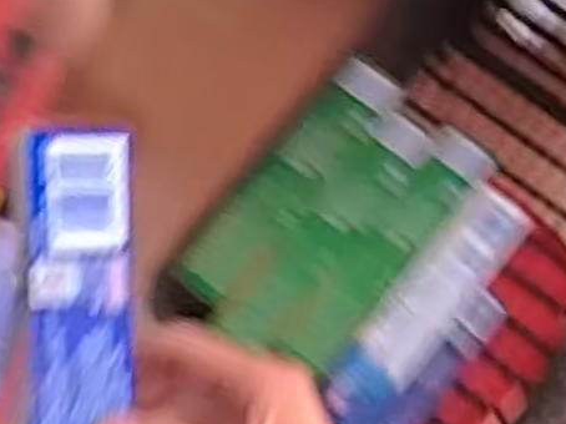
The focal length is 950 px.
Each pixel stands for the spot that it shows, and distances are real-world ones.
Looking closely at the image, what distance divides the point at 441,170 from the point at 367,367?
0.163 metres

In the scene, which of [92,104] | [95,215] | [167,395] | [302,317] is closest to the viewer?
[95,215]

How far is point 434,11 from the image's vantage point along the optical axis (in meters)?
1.014

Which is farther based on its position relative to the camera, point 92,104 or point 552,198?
point 92,104

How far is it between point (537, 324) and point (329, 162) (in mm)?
382

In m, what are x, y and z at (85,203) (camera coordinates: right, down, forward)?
(-0.065, -0.003, 0.313)

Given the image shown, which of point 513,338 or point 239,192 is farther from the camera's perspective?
point 513,338

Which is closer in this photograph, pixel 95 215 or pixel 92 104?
pixel 95 215

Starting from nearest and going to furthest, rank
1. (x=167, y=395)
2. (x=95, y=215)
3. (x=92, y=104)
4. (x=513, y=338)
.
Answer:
(x=95, y=215) < (x=167, y=395) < (x=513, y=338) < (x=92, y=104)

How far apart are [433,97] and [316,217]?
0.371m

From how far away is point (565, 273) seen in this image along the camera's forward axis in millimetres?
1011

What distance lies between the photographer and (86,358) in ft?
1.040

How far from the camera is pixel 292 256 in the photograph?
709 millimetres

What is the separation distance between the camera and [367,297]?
0.714 meters

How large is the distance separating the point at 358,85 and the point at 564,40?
31.0cm

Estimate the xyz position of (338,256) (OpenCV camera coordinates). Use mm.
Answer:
(41, 33, 712)

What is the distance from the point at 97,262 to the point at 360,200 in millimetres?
424

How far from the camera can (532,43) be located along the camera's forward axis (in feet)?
3.295

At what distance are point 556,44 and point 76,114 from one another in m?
0.856

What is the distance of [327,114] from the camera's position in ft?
2.422

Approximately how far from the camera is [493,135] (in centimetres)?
103.1

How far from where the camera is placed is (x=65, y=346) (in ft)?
1.033

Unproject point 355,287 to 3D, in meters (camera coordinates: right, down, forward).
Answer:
(0.054, 0.056, 0.710)
